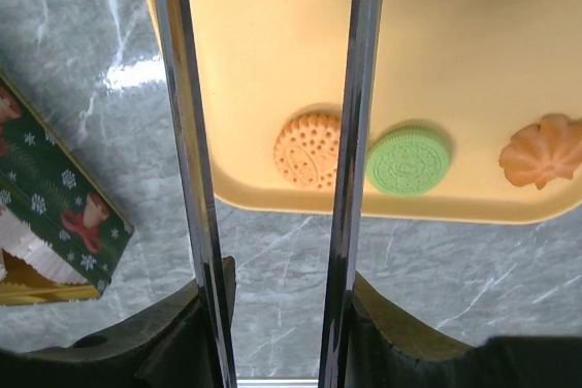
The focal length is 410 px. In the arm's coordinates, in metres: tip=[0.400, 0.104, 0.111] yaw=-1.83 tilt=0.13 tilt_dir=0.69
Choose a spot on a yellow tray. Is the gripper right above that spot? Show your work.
Yellow tray: at (482, 55)
Where the gripper would land: (304, 136)
Error right in the picture ≈ 0.078 m
Error up in the picture ≈ 0.040 m
Picture right, in the arm's axes = (cos(yaw), sin(yaw)) = (cos(-1.83), sin(-1.83)) = (-0.256, -0.967)
Picture up, in the arm's axes = (-sin(yaw), cos(yaw)) = (0.967, -0.256)
Move = error right × picture right + error up × picture up = 0.078 × (-0.256, -0.967) + 0.040 × (0.967, -0.256) = (0.019, -0.086) m
New position = tip + move = (0.400, 0.104) + (0.019, -0.086) = (0.419, 0.018) m
Length of the move = √(0.019² + (-0.086)²) = 0.088 m
Lined up (within 0.02 m)? 0.088 ≥ 0.02, so no
